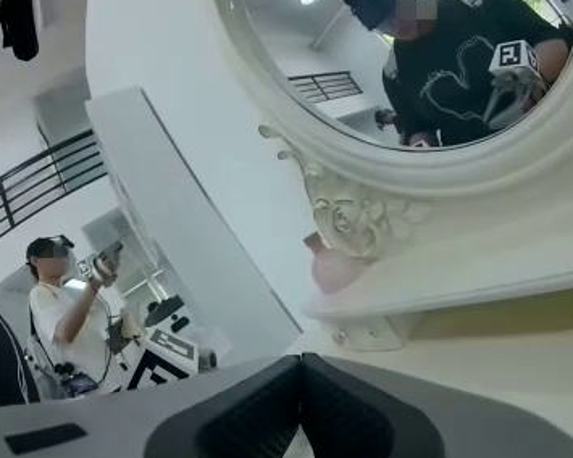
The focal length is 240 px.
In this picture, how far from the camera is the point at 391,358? The estimated depth of the point at 391,358 from the camera is 30.2 centimetres.
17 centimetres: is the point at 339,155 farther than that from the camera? yes
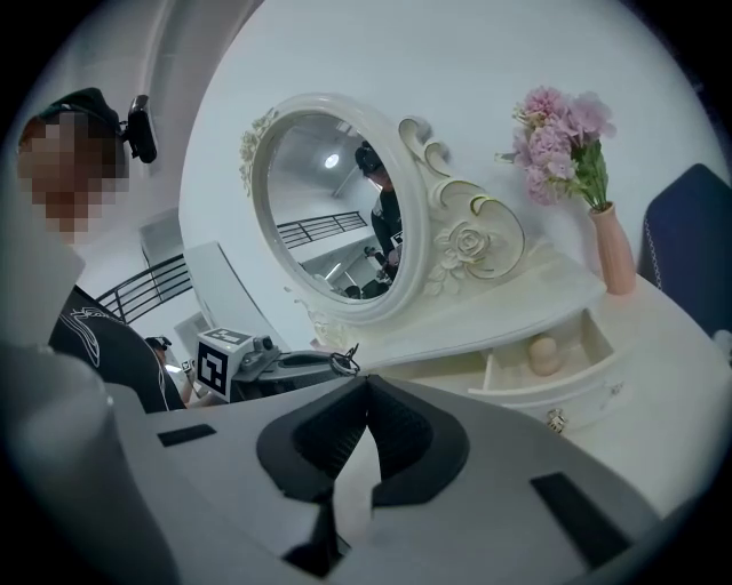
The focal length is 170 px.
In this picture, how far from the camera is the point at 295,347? The estimated depth of the point at 295,347 from the camera is 97.7 centimetres.
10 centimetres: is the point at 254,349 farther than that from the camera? yes
